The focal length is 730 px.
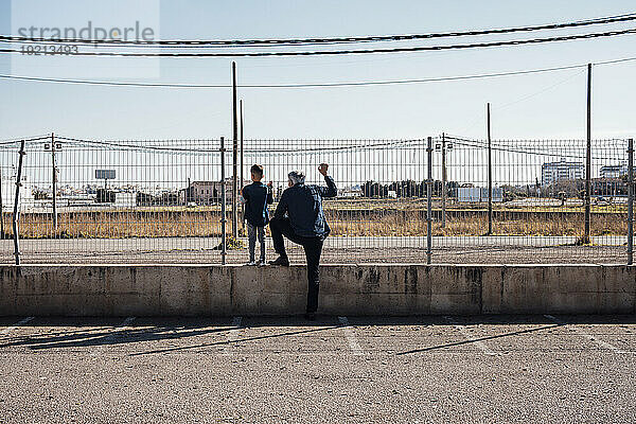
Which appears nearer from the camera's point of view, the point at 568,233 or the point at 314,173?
the point at 314,173

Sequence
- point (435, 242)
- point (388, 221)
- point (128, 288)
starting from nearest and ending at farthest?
point (128, 288) < point (388, 221) < point (435, 242)

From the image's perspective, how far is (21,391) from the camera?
6352 millimetres

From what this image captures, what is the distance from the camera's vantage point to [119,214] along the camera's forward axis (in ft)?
35.2

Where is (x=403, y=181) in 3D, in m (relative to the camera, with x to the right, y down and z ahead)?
(1.28, -0.45, 10.88)

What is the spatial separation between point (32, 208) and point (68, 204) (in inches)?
28.0

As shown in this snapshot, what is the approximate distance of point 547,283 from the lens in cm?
1023

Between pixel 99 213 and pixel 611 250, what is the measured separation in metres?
12.0

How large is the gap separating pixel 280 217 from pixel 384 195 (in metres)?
1.81

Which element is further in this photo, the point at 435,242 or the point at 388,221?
the point at 435,242

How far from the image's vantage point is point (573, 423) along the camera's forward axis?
548 centimetres

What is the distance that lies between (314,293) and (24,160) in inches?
178

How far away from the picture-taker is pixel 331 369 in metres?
7.20

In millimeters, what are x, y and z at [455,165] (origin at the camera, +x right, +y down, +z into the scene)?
(2089, -702, 11078)

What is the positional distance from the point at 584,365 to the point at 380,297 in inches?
133

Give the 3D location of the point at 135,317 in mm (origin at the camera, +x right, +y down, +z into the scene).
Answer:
(-2520, 1453, 10031)

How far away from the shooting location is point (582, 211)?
12594 millimetres

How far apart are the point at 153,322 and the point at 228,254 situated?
4506 millimetres

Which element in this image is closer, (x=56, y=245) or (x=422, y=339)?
(x=422, y=339)

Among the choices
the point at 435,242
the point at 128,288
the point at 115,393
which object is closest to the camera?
the point at 115,393

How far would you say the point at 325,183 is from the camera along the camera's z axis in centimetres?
1037

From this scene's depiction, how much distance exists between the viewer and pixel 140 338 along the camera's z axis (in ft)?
28.5

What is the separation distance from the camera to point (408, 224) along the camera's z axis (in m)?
12.2
